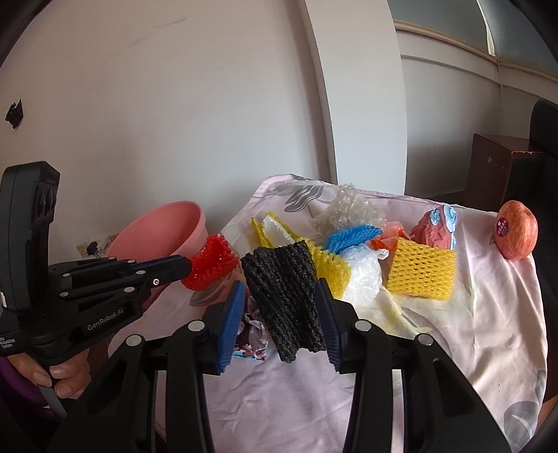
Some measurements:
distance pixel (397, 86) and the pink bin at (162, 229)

778 mm

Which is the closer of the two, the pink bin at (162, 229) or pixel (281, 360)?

pixel (281, 360)

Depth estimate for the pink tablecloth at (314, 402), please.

132 mm

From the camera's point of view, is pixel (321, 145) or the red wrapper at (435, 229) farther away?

pixel (321, 145)

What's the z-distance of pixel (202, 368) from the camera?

62 mm

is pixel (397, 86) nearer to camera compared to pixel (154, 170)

yes

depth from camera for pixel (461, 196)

977 mm

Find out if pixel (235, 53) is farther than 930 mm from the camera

no

